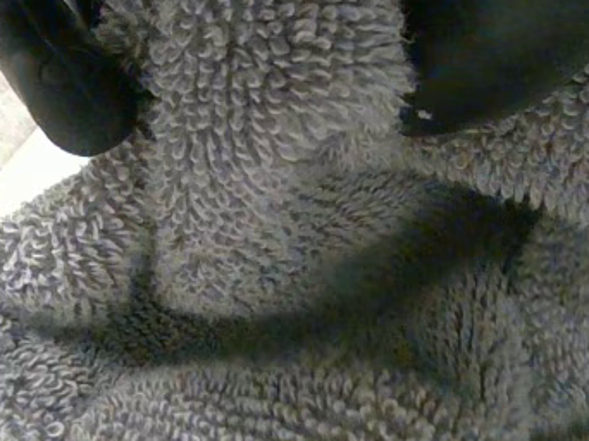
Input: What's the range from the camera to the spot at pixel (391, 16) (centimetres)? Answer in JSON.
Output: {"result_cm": 8.5}
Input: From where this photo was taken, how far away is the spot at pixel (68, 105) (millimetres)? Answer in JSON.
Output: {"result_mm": 107}
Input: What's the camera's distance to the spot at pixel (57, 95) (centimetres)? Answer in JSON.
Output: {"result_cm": 10.6}
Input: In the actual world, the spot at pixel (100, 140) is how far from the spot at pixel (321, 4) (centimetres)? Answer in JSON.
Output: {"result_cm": 4.6}
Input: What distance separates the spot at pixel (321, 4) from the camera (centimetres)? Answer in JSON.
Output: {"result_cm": 8.5}
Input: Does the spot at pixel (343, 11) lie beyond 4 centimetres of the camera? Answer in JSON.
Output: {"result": true}
